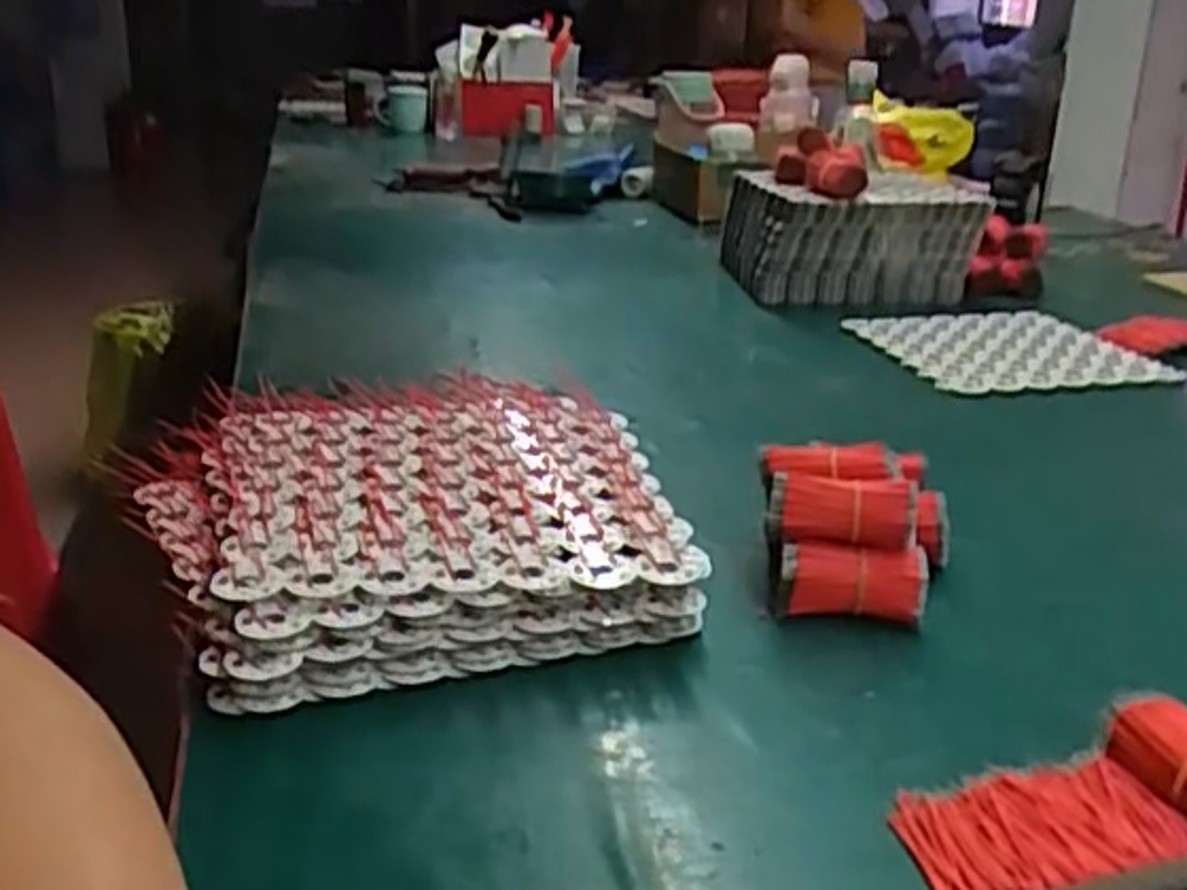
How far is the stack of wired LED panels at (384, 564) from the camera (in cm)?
63.7
